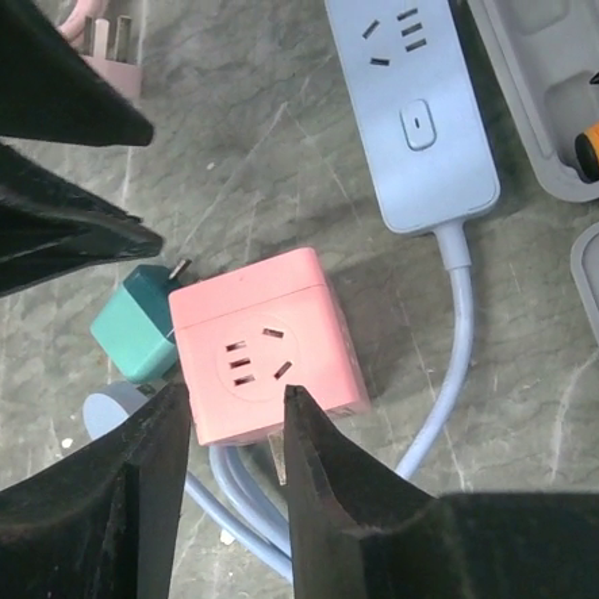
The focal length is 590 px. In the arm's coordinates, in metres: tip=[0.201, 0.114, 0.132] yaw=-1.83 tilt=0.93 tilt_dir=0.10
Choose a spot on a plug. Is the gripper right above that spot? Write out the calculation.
Plug: at (133, 330)
Where the gripper would land: (315, 373)
Error right in the picture ≈ -0.103 m
Error up in the picture ≈ 0.013 m
Picture right, in the arm's axes = (cos(yaw), sin(yaw)) = (cos(-1.83), sin(-1.83)) = (-0.256, -0.967)
Picture up, in the arm's axes = (-sin(yaw), cos(yaw)) = (0.967, -0.256)
Move = error right × picture right + error up × picture up = -0.103 × (-0.256, -0.967) + 0.013 × (0.967, -0.256) = (0.039, 0.096) m
Target = tip + move = (0.201, 0.114) + (0.039, 0.096) = (0.240, 0.210) m
Distance to move = √(0.039² + 0.096²) = 0.104 m
Lined up (within 0.02 m)? 0.104 ≥ 0.02, so no
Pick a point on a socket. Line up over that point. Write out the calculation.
Socket: at (399, 46)
Where the gripper would land: (315, 373)
Error right in the picture ≈ 0.022 m
Error up in the picture ≈ 0.124 m
Picture right, in the arm's axes = (cos(yaw), sin(yaw)) = (cos(-1.83), sin(-1.83)) = (-0.256, -0.967)
Picture up, in the arm's axes = (-sin(yaw), cos(yaw)) = (0.967, -0.256)
Move = error right × picture right + error up × picture up = 0.022 × (-0.256, -0.967) + 0.124 × (0.967, -0.256) = (0.114, -0.053) m
Target = tip + move = (0.201, 0.114) + (0.114, -0.053) = (0.315, 0.061) m
Distance to move = √(0.114² + (-0.053)²) = 0.126 m
Lined up already (within 0.02 m)? 0.126 ≥ 0.02, so no
